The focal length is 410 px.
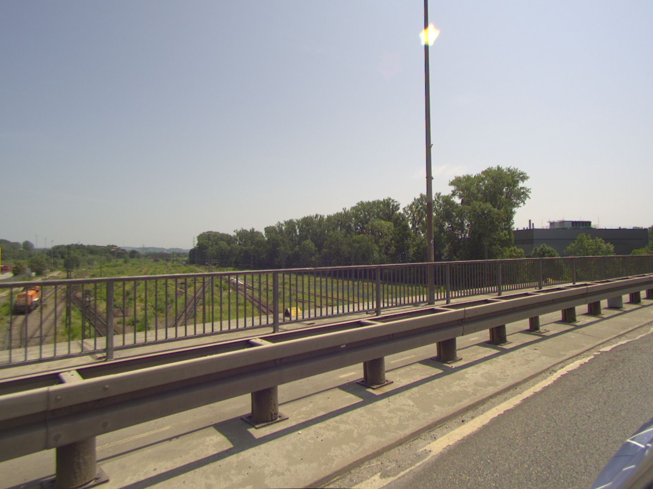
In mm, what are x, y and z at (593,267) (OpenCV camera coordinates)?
(9814, 799, 15258)

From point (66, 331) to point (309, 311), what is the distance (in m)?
36.1

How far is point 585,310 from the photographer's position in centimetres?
850

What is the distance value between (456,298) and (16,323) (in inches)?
2841

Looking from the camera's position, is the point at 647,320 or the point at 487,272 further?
the point at 487,272

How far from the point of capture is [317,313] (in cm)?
6839

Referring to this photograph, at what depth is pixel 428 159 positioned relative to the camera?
9.87 m

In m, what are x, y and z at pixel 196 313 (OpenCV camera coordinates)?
(-21.30, 10.84, 65.47)

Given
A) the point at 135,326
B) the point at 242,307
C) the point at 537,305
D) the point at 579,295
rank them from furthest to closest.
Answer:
1. the point at 242,307
2. the point at 135,326
3. the point at 579,295
4. the point at 537,305

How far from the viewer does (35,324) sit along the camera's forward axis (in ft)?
195

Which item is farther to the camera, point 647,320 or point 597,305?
point 597,305

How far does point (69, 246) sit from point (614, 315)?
5953cm

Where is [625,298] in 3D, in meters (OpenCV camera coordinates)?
(6.65, 1.16, 9.24)

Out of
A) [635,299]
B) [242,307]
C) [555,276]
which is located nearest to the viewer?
[635,299]

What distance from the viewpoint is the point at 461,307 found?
9.10 meters

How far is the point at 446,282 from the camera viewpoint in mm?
9771

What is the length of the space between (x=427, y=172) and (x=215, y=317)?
175 ft

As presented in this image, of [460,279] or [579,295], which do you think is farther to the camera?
[460,279]

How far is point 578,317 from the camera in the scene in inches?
294

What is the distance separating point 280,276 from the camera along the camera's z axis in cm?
658

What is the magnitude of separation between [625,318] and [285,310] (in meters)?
66.1

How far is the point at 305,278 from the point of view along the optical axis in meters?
6.92

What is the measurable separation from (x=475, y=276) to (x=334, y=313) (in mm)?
58269
